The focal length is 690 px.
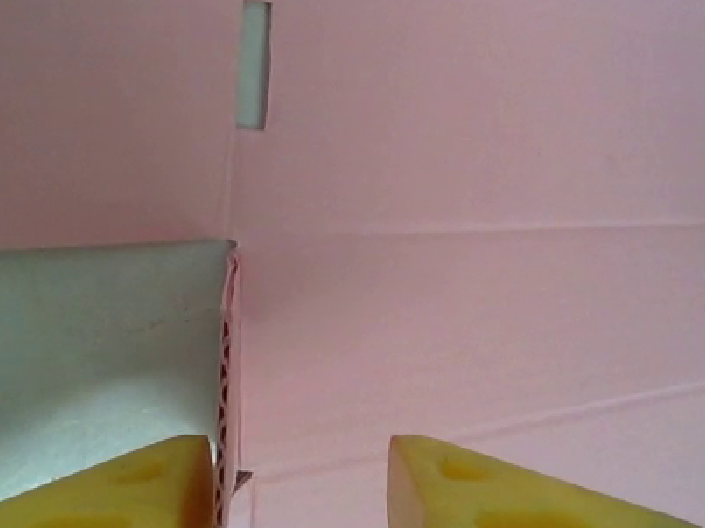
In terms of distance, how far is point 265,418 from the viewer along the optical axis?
0.397ft

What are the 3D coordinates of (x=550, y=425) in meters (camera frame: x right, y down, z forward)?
(0.044, 0.036, 0.160)

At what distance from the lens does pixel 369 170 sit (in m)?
0.120

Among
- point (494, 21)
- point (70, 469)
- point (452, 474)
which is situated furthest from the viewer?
point (494, 21)

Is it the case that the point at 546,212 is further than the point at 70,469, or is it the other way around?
the point at 546,212

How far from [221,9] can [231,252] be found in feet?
0.124

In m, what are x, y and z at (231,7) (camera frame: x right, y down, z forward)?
(-0.018, -0.039, 0.101)

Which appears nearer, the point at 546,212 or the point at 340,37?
the point at 340,37

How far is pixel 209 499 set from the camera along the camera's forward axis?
9.0 centimetres

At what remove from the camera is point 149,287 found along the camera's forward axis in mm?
105

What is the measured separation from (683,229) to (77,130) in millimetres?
140

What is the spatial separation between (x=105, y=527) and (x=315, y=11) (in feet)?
0.262

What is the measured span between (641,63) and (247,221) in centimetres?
9.5

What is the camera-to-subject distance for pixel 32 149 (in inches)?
3.60

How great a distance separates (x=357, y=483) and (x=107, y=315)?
60mm

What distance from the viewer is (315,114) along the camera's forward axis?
0.368 ft

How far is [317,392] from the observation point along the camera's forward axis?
125 millimetres

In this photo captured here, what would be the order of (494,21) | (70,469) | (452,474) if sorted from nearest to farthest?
(452,474), (70,469), (494,21)

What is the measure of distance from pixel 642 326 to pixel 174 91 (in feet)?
0.407

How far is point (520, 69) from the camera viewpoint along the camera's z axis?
5.22 inches

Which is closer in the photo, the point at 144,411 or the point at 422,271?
the point at 144,411

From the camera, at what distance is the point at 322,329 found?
0.403 ft

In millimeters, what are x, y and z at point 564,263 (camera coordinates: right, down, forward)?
(45, 0, 151)
